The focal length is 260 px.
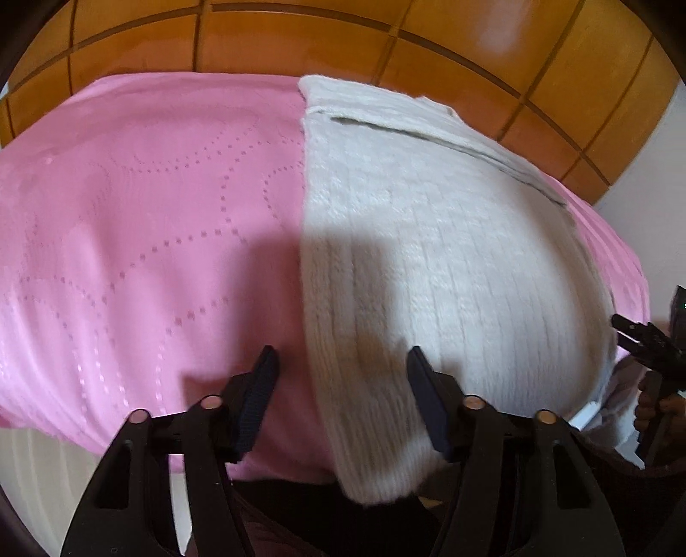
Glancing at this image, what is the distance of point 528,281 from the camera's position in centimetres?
18.5

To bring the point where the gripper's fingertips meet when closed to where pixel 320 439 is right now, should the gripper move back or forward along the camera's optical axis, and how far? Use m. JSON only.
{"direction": "back", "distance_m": 0.027}

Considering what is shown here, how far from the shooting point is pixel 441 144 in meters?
0.275

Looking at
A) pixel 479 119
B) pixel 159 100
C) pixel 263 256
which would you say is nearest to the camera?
pixel 263 256

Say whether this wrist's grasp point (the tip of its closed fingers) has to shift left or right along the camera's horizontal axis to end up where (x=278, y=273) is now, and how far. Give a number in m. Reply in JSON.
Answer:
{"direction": "left", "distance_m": 0.033}

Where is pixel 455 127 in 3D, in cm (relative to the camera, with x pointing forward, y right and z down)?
(30.7, 16.8, -23.3)

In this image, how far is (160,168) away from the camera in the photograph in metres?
0.157

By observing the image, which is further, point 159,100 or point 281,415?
point 159,100

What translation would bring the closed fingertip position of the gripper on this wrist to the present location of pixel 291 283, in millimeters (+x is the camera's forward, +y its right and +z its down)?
(7, -25, -37)

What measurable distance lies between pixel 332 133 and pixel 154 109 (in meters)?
0.234

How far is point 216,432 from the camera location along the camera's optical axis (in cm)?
6.4

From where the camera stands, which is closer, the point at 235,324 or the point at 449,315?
the point at 235,324

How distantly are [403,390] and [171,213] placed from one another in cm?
17.0

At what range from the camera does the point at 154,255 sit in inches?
4.80

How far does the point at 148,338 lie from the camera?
101 mm

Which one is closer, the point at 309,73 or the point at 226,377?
the point at 226,377

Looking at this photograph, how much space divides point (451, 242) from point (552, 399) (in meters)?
0.150

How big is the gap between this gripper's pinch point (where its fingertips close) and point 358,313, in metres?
0.024

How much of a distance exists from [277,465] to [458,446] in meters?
0.077

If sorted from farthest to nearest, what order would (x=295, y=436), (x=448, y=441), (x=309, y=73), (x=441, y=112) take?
(x=309, y=73), (x=441, y=112), (x=295, y=436), (x=448, y=441)

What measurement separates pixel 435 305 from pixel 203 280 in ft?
0.425

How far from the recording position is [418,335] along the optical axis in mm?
137

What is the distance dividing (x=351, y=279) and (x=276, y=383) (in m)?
0.068

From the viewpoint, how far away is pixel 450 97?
47.0cm

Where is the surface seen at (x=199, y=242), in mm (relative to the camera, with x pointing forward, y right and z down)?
(135, -80, -25)

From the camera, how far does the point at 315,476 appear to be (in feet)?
0.316

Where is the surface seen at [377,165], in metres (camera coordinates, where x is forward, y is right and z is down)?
(0.209, 0.032, -0.104)
